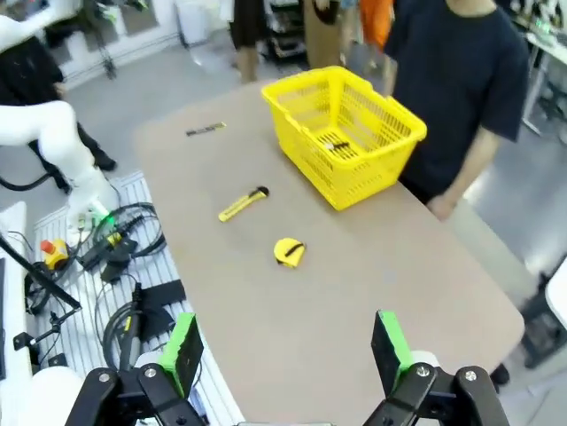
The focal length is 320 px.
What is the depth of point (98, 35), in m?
3.131
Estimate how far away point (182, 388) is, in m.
0.102
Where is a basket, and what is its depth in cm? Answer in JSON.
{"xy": [349, 137], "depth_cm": 90.6}
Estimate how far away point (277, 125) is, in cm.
81.0
